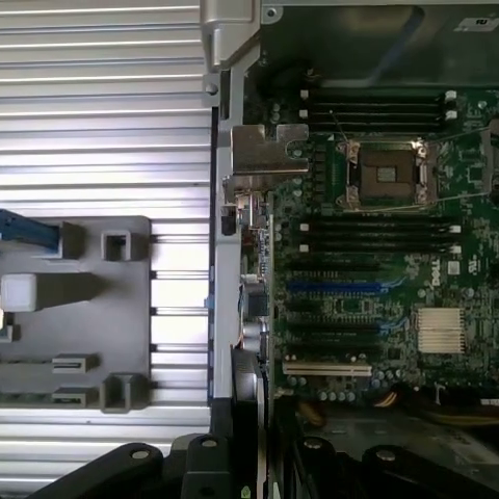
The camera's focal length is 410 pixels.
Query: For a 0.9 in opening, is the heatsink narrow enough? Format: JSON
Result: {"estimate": false}
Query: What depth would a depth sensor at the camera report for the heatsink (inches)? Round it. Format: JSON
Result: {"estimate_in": 16}
